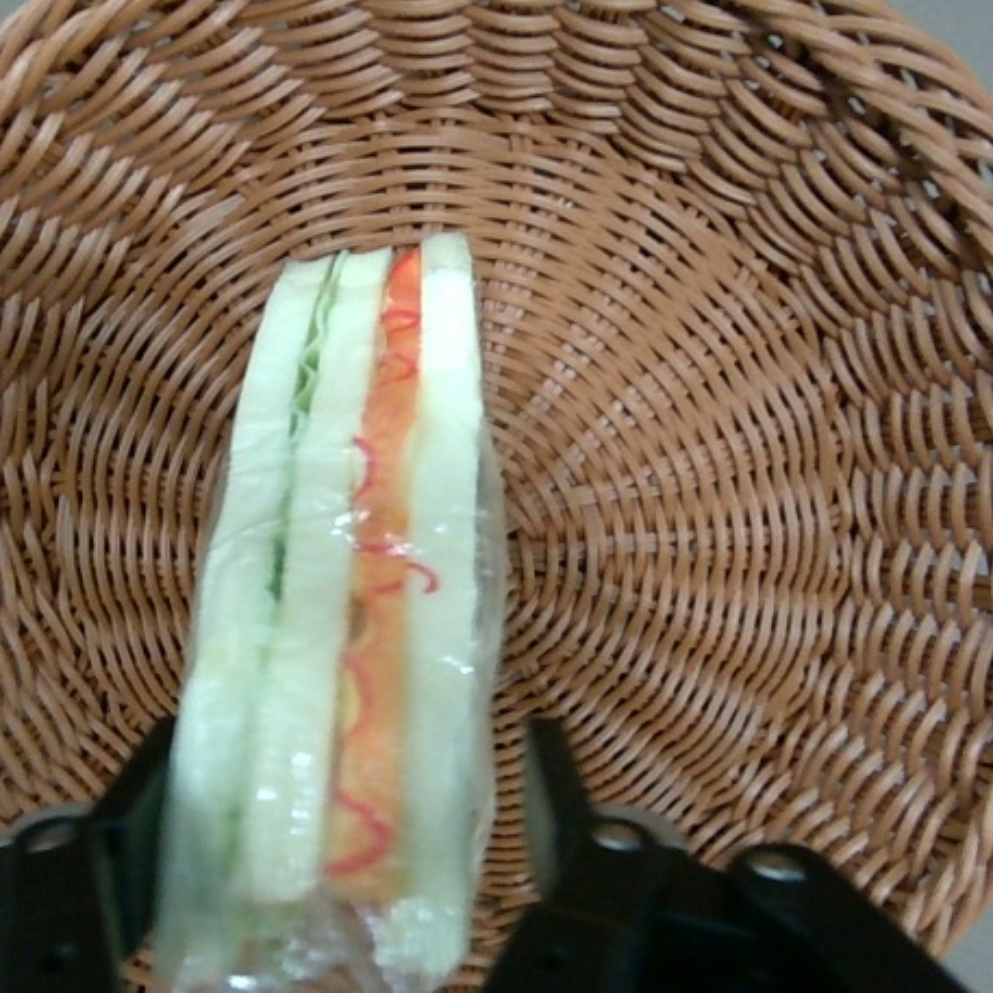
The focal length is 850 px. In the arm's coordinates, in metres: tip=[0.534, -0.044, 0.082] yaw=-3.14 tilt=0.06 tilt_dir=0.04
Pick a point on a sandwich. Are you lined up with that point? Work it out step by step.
Sandwich: pixel (348, 646)
Where the gripper would land: (365, 752)
Gap right in the picture ~ 0.000 m
Gap up in the picture ~ 0.029 m
Picture right, in the arm's axes = (cos(yaw), sin(yaw)) = (cos(-3.14), sin(-3.14)) = (-1.000, -0.002)
Picture up, in the arm's axes = (-sin(yaw), cos(yaw)) = (0.002, -1.000)
Move = gap right * picture right + gap up * picture up = 0.000 * (-1.000, -0.002) + 0.029 * (0.002, -1.000) = (0.000, -0.029) m
Goal = tip + move = (0.534, -0.044) + (0.000, -0.029) = (0.534, -0.073) m
Length of the move = sqrt(0.000**2 + (-0.029)**2) = 0.029 m
Lined up (within 0.02 m)? 0.029 >= 0.02, so no
